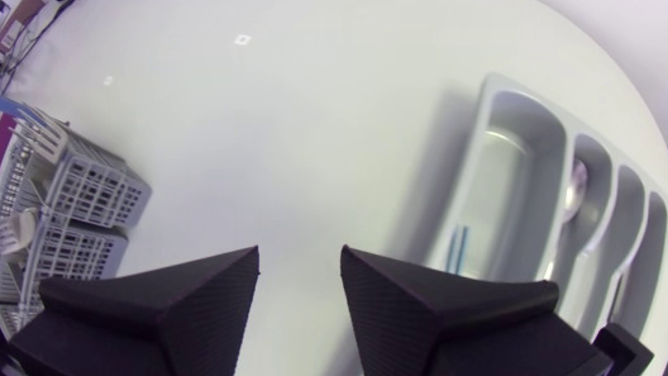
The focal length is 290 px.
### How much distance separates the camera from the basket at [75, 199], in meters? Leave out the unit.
0.158

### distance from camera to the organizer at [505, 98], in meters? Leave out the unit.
0.196

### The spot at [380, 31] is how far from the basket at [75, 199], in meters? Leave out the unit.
0.336

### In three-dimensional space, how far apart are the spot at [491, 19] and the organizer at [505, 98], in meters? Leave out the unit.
0.164

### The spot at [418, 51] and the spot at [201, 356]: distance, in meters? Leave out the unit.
0.305

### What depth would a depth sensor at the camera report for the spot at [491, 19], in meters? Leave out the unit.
0.272

